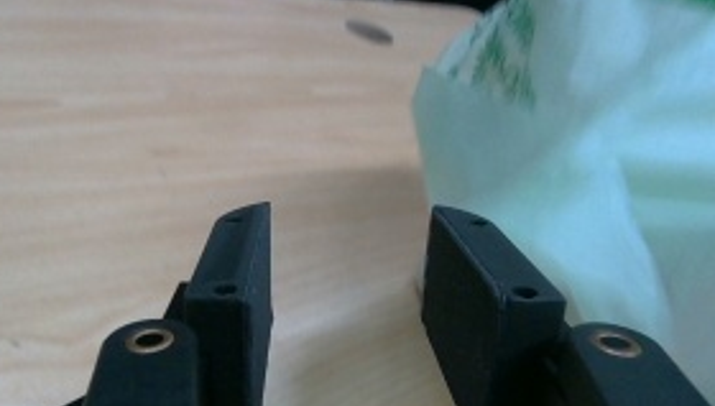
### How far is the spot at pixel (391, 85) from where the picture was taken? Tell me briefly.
Close to 468 mm.

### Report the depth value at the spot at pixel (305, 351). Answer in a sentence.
I'd estimate 224 mm.

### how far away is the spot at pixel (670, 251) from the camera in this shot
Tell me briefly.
Roughly 172 mm from the viewpoint.

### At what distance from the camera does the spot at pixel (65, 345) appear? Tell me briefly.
Depth: 185 mm.

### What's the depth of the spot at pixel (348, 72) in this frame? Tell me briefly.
Depth: 456 mm.

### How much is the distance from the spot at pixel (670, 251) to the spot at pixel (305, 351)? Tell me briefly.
approx 132 mm

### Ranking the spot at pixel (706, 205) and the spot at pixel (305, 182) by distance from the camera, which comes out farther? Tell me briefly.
Looks like the spot at pixel (305, 182).

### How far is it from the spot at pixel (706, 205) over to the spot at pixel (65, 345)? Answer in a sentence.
It's about 211 mm.

